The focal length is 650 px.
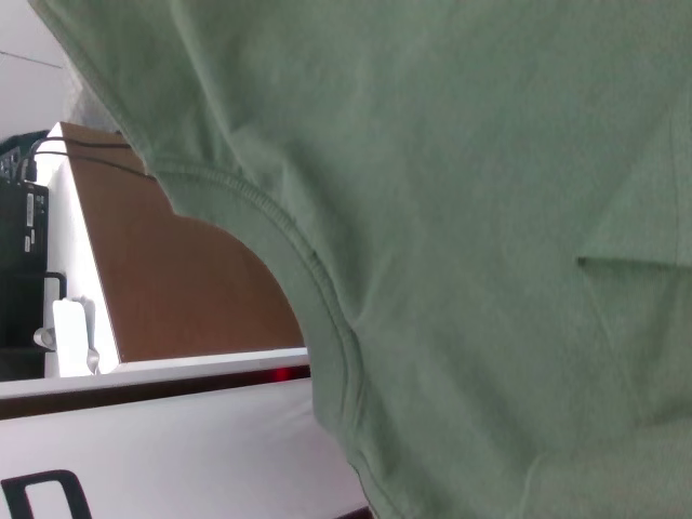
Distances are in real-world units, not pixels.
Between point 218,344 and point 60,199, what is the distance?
7.94 inches

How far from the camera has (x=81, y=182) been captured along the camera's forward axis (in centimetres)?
61.6

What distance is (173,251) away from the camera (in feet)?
2.08

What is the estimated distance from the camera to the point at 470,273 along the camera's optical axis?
0.24m

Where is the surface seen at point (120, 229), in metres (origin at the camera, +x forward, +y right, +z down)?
(0.609, -0.214, -0.029)

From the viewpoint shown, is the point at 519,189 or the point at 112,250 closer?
the point at 519,189

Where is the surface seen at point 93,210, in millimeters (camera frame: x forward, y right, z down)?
(603, -237, -46)

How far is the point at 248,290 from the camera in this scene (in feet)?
2.19

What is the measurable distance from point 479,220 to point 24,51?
1.08 m

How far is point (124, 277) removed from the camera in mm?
578

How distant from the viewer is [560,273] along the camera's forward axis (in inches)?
8.53

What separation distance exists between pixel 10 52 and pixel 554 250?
3.641ft

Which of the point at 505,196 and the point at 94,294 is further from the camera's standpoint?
the point at 94,294

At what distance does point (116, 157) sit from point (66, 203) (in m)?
0.08

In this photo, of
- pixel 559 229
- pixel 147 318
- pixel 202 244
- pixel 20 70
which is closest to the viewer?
pixel 559 229

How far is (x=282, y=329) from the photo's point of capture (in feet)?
2.17

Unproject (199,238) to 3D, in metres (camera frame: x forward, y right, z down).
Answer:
(0.668, -0.156, -0.023)

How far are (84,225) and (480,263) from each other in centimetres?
45.7

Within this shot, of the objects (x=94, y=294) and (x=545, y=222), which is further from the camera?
(x=94, y=294)

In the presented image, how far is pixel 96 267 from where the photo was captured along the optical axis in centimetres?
56.8

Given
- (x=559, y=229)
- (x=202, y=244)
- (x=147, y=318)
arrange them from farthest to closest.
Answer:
(x=202, y=244) → (x=147, y=318) → (x=559, y=229)

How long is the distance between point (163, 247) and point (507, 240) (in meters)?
0.47

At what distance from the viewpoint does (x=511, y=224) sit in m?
0.23
